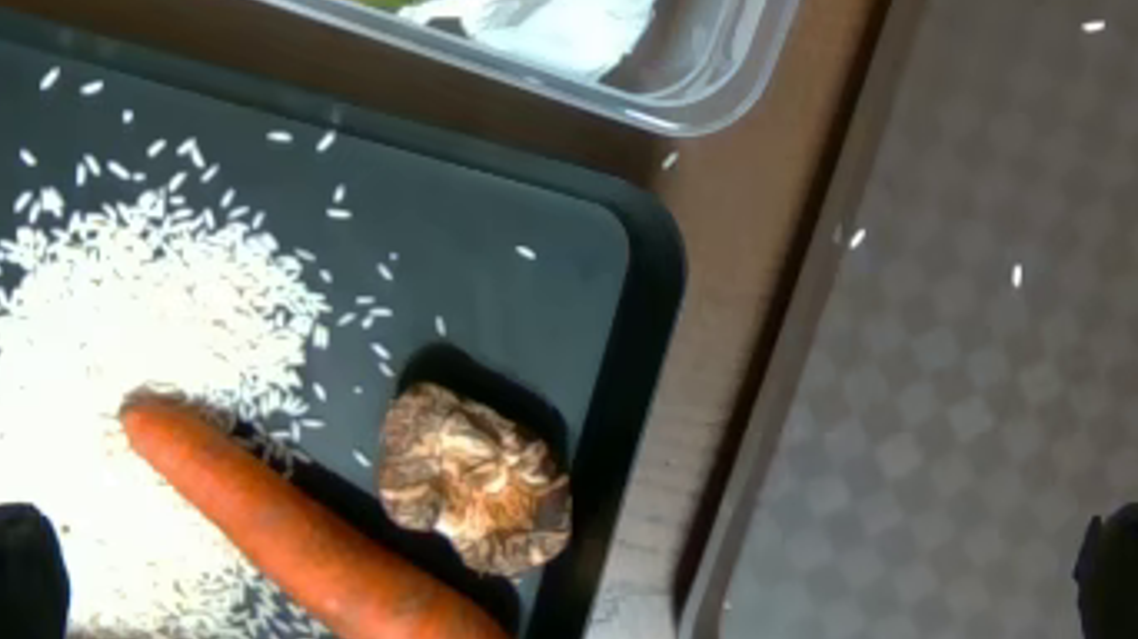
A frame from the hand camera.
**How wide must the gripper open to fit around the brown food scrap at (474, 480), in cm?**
3.7 centimetres

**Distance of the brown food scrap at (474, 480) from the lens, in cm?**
30.4 centimetres

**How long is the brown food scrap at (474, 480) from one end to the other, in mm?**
61 millimetres

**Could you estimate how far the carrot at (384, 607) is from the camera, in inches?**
11.8 inches

